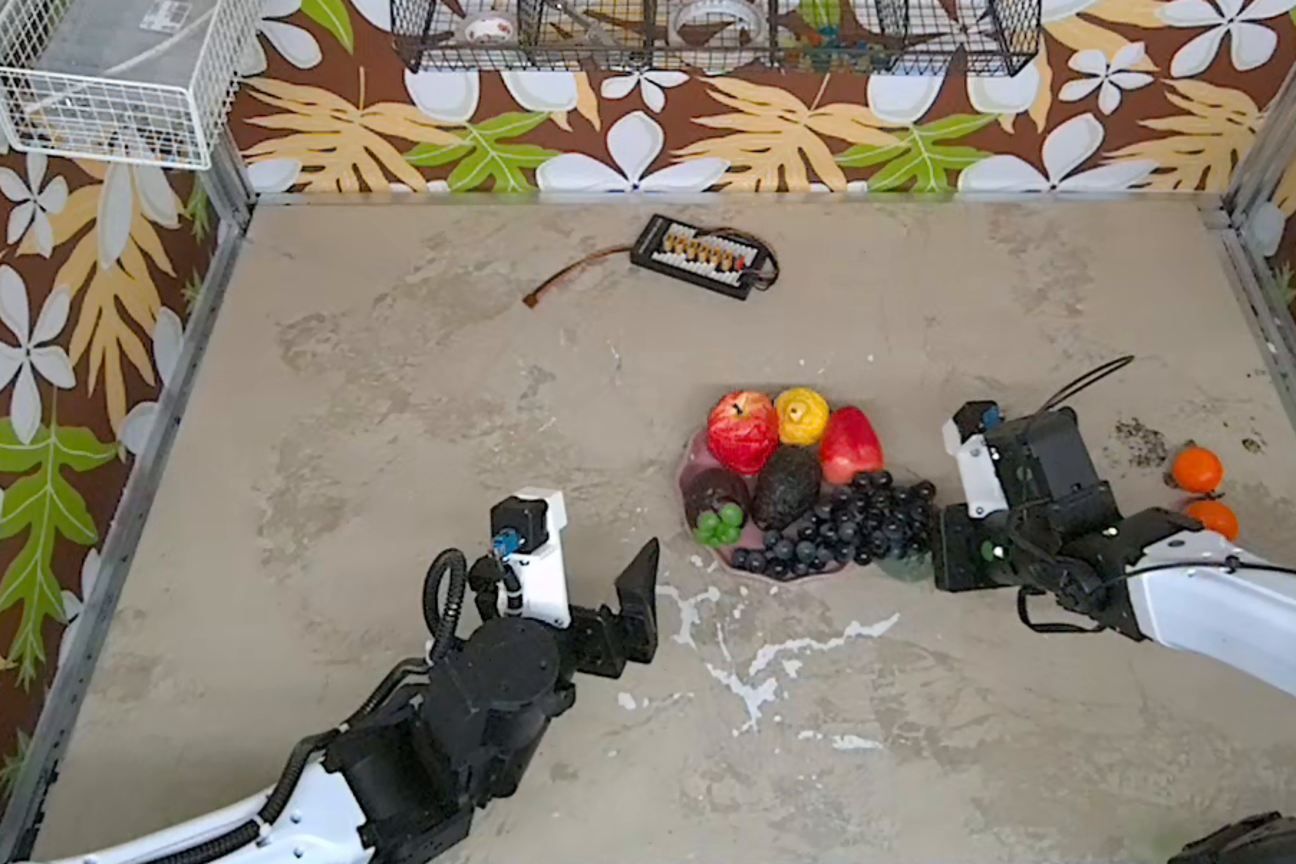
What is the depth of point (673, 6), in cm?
99.3
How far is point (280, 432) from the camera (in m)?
1.030
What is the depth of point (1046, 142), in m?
1.213
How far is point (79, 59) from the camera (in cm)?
84.3
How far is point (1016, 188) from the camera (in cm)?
126.5
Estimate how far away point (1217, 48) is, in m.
1.106
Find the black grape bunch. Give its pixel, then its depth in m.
(810, 546), 0.904 m
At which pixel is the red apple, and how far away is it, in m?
(741, 431), 0.943 m
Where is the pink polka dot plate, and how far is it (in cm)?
(719, 550), 92.6 cm
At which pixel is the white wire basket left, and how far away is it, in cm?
(118, 17), 86.9 cm
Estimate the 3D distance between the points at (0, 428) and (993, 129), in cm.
100.5
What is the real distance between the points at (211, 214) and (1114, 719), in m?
1.072
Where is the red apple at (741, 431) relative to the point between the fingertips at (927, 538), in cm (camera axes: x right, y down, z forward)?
-16.3, -9.2, 1.9
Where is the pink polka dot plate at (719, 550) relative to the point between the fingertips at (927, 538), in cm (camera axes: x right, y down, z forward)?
-18.3, 1.0, 0.1
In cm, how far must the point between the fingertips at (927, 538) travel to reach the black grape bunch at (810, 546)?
10.8
